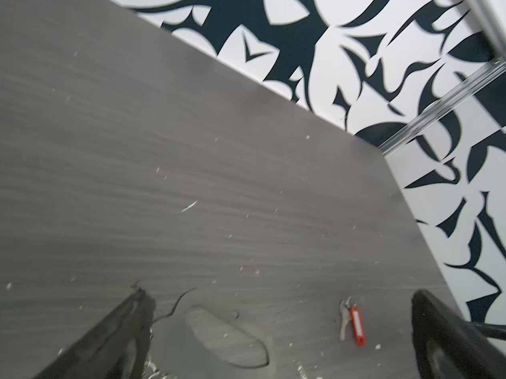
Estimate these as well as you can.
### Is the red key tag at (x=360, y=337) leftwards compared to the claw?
No

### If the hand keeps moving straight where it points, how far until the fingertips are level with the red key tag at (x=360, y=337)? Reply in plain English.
Counting only the direction the gripper points, the red key tag at (x=360, y=337) is ahead of the jaw tips by 16.9 cm.

